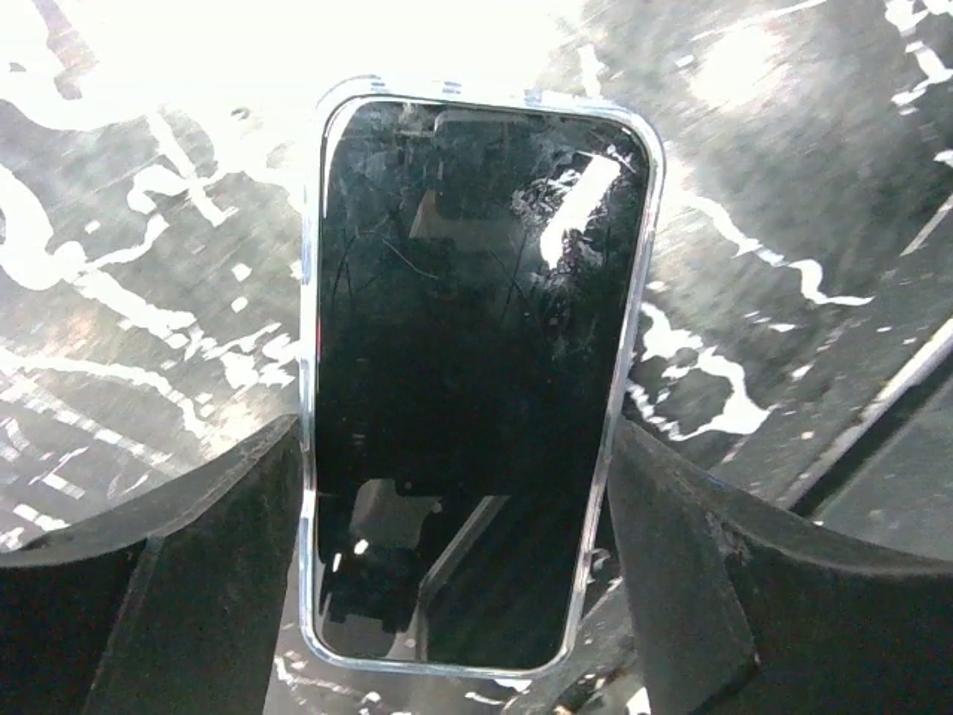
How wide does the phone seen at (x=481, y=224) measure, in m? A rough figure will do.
0.08
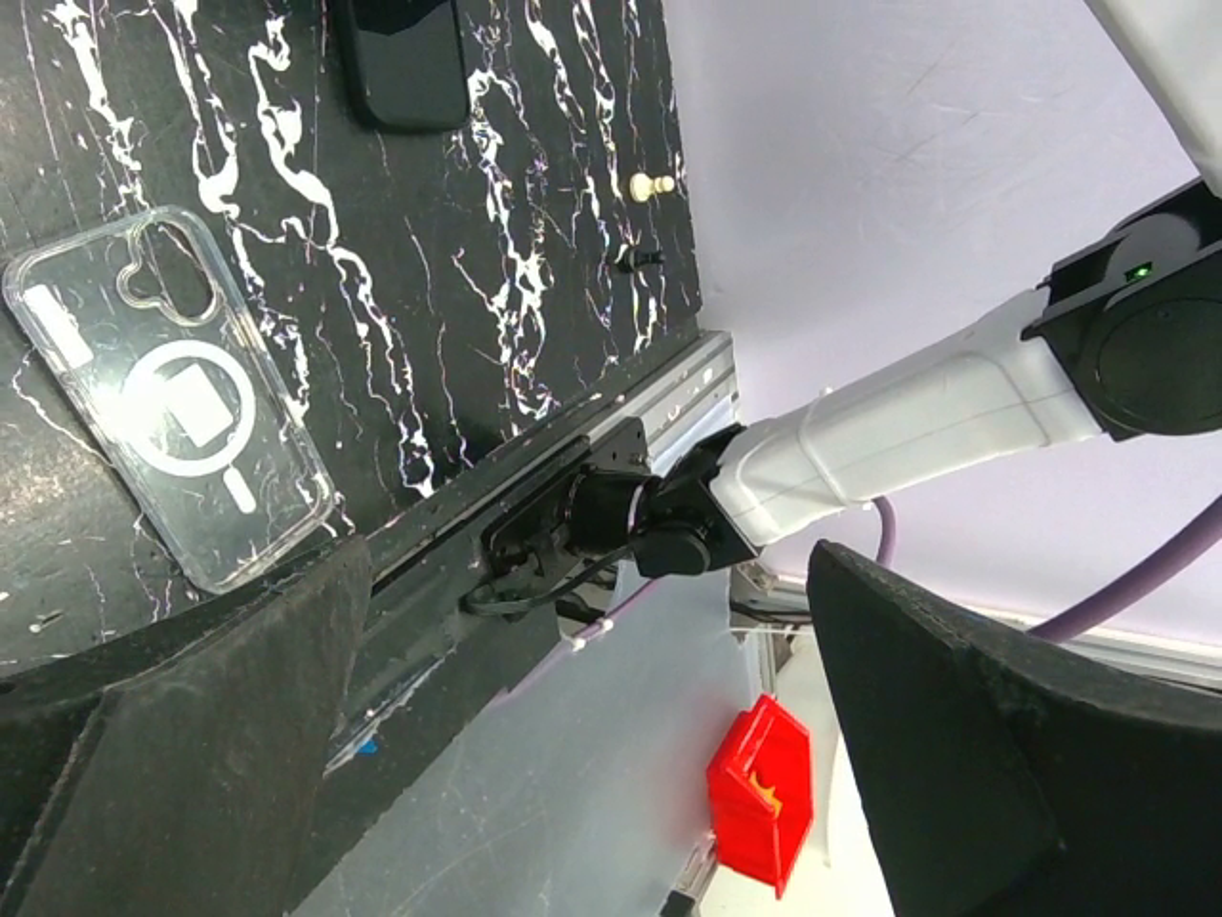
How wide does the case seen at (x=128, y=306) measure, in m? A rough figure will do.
0.08
